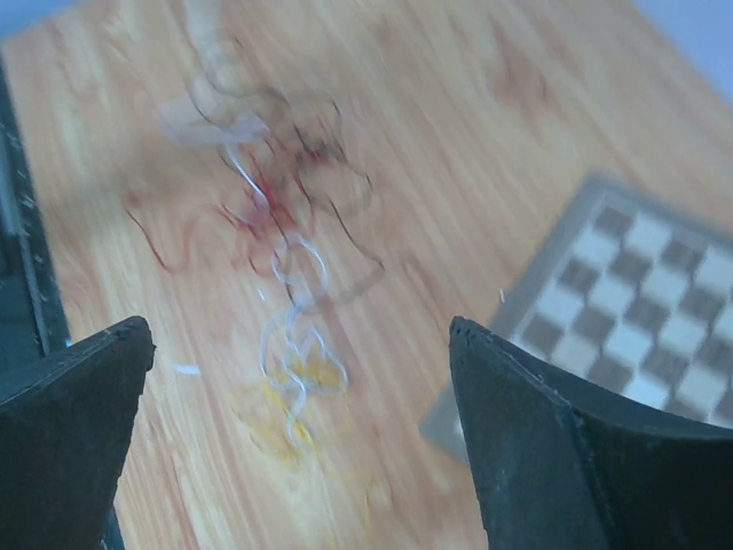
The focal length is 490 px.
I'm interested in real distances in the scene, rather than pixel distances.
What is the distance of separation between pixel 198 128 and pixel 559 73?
403 millimetres

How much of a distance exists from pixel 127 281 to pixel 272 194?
0.18 meters

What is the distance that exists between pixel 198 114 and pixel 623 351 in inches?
19.87

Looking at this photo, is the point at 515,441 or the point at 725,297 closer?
the point at 515,441

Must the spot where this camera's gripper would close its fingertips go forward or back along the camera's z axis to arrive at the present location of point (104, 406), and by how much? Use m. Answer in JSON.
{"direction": "back", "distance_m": 0.038}

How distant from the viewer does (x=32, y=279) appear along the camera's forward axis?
1.725 ft

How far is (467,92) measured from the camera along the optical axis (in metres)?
0.54

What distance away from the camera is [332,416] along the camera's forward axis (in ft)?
1.50

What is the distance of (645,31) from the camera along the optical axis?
54.2 centimetres

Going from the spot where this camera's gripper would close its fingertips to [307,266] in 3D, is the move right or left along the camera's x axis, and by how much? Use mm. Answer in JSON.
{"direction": "left", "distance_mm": 40}

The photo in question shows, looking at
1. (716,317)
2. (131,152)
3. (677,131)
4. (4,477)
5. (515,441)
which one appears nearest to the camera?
(4,477)

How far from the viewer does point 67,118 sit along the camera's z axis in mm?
587

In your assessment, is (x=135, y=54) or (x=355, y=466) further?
(x=135, y=54)

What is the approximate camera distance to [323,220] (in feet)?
1.69

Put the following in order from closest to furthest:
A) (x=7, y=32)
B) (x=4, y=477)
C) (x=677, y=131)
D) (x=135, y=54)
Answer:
(x=4, y=477) < (x=677, y=131) < (x=135, y=54) < (x=7, y=32)

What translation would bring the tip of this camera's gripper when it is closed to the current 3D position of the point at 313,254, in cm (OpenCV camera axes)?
(-3.4, -3.8, 35.6)

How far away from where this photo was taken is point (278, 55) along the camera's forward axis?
0.58 m

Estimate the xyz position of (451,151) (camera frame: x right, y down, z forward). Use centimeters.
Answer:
(8.7, -12.9, 52.4)

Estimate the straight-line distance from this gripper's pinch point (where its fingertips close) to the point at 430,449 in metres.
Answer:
0.33

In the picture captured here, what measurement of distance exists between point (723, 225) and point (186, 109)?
56.8 cm

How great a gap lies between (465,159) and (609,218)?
0.14 metres

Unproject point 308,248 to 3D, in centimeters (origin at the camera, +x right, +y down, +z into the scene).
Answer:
(-6.1, -2.8, 50.7)

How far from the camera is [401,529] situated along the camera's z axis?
0.42 m

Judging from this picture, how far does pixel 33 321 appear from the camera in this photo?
1.670 ft

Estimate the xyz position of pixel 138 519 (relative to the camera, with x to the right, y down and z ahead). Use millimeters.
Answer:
(-216, 232, 443)

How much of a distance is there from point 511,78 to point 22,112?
0.61 meters

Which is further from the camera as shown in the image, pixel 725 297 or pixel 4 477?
pixel 725 297
